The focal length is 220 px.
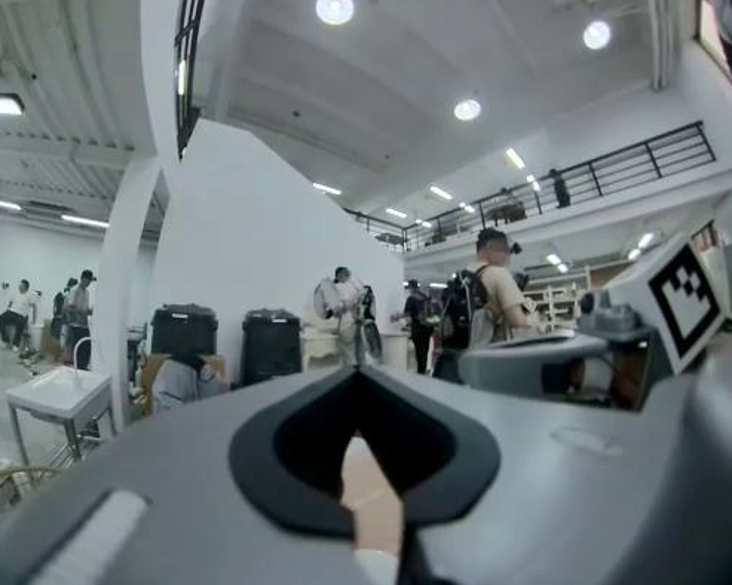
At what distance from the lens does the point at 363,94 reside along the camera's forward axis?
3.909 m

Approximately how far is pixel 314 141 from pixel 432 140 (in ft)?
11.224

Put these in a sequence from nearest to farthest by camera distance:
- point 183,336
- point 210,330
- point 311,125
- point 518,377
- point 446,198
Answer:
point 518,377, point 183,336, point 210,330, point 311,125, point 446,198

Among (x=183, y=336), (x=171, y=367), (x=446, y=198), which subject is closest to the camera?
(x=171, y=367)

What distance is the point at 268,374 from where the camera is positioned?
1.976 metres

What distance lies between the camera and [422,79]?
3437 mm

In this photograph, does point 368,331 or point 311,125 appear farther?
point 311,125

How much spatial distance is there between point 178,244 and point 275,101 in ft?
14.775

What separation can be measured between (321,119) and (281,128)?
118.6cm

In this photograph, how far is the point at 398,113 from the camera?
14.536 ft

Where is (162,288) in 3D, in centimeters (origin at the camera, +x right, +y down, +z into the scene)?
(-222.0, 4.0, 192.0)

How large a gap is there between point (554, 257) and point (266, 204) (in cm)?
707.2

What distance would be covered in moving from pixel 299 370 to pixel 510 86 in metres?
6.645

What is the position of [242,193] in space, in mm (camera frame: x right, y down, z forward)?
(-1639, -1277, 2510)

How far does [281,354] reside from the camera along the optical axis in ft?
6.770

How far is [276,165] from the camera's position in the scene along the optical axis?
2.840 metres

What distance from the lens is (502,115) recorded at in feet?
13.176

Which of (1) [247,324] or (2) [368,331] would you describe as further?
(2) [368,331]

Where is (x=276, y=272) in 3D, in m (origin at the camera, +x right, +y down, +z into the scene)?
(-1.179, -0.248, 2.811)

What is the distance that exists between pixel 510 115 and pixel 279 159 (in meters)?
5.598

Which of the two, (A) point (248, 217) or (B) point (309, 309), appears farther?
(B) point (309, 309)

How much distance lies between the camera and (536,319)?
13.999 feet

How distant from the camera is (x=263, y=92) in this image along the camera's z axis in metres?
3.629
